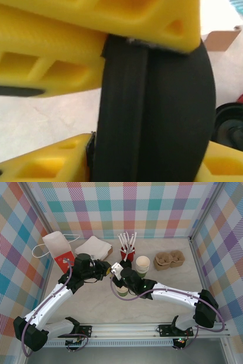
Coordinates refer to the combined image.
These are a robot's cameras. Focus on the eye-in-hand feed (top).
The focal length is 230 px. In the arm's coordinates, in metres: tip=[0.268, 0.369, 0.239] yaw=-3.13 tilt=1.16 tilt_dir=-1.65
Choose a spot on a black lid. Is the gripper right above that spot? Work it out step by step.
Black lid: at (161, 93)
Going straight down, the gripper lands at: (132, 144)
Gap right in the picture ≈ 0.001 m
Gap up in the picture ≈ 0.001 m
Picture right, in the arm's axes = (cos(yaw), sin(yaw)) = (cos(-3.13), sin(-3.13)) = (-1.000, -0.012)
Picture up, in the arm's axes = (-sin(yaw), cos(yaw)) = (0.012, -1.000)
Move = gap right × picture right + gap up × picture up = 0.001 × (-1.000, -0.012) + 0.001 × (0.012, -1.000) = (-0.001, -0.001) m
Target = tip + move = (0.268, 0.369) + (-0.001, -0.001) = (0.267, 0.368) m
Distance to move = √((-0.001)² + (-0.001)²) = 0.001 m
Lined up (within 0.02 m)? 0.001 < 0.02, so yes
